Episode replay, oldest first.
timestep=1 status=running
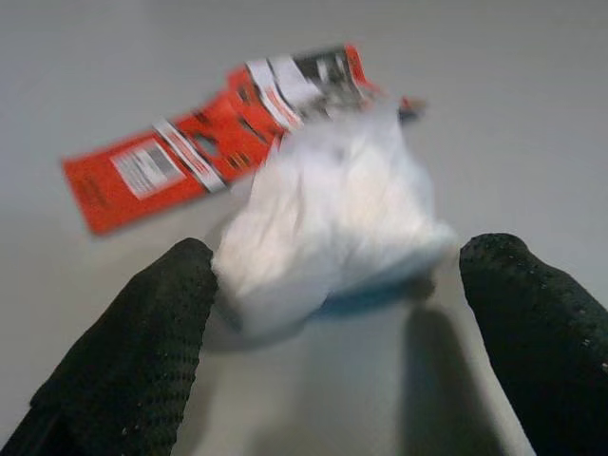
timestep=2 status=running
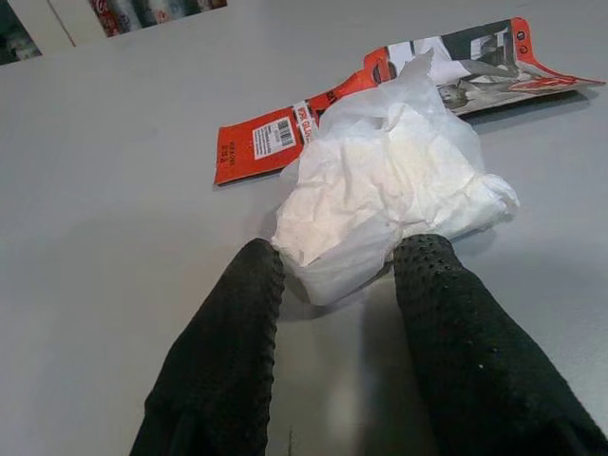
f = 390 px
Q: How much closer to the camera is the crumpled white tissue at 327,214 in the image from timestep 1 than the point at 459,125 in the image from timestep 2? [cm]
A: 2.7
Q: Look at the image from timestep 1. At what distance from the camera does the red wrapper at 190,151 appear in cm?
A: 16.0
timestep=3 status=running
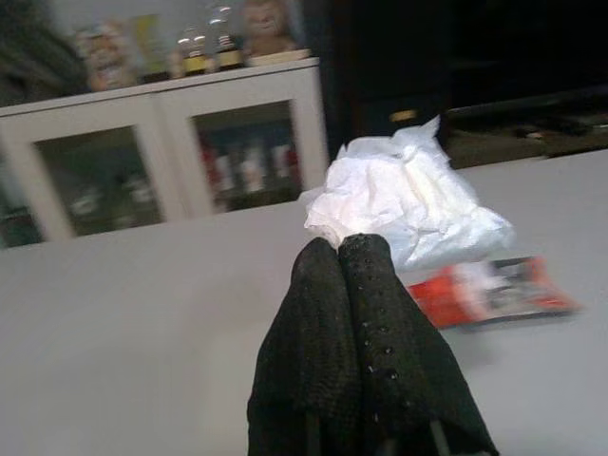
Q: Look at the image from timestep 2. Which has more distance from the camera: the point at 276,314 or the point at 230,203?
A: point at 230,203
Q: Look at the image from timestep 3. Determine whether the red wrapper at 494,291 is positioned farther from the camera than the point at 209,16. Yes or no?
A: No
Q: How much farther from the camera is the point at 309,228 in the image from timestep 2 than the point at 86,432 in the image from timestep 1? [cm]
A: 5.0
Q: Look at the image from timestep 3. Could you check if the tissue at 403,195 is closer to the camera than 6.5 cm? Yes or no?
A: No
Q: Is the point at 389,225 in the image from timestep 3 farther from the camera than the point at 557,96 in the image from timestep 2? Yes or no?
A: No
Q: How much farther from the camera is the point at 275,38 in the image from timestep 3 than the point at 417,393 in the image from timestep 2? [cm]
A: 96.7
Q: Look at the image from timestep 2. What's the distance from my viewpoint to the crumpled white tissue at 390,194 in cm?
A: 10.5
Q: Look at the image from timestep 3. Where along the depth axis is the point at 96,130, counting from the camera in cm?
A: 85.5
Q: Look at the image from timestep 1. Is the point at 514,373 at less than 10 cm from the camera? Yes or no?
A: Yes
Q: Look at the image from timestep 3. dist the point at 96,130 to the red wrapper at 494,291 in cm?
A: 88.0
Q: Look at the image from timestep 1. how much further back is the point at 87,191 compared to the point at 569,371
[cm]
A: 8.2
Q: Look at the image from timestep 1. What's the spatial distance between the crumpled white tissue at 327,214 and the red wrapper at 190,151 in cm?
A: 9.3
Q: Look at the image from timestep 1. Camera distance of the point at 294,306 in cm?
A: 9.3
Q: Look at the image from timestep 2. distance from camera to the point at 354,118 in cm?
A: 11.6
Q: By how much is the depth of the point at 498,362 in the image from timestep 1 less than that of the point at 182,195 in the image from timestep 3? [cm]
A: 84.6
